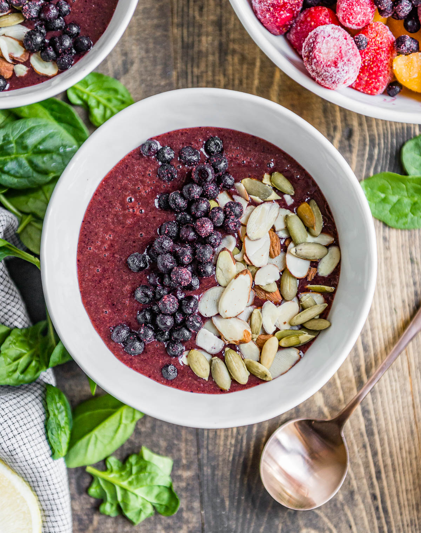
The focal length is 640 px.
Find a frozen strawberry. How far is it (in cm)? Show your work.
Position in the image: (375, 59)
Edges: (370, 94), (381, 22)
Size in the image = √((381 - 370)² + (94 - 22)²) = 73 px
Real size ≈ 3.3 cm
Distance = focal length × real size / size in the image = 640 × 3.3 / 73 = 28.9 cm
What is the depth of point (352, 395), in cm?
34.2
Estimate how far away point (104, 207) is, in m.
0.307
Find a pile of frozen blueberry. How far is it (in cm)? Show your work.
Position in the image: (179, 250)
Edges: (162, 373), (211, 137)
Size in the image = √((211 - 162)² + (373 - 137)²) = 241 px
Real size ≈ 11.3 cm
Distance = focal length × real size / size in the image = 640 × 11.3 / 241 = 30.0 cm
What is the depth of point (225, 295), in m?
0.305
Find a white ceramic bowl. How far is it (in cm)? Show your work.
Position in the image: (249, 123)
Edges: (118, 115), (302, 400)
Size in the image = √((302 - 118)² + (400 - 115)²) = 339 px
Real size ≈ 15.6 cm
Distance = focal length × real size / size in the image = 640 × 15.6 / 339 = 29.5 cm
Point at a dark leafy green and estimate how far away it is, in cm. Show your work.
Position in the image: (135, 486)
Edges: (90, 485), (172, 488)
Size in the image = √((172 - 90)² + (488 - 485)²) = 82 px
Real size ≈ 4.4 cm
Distance = focal length × real size / size in the image = 640 × 4.4 / 82 = 34.3 cm
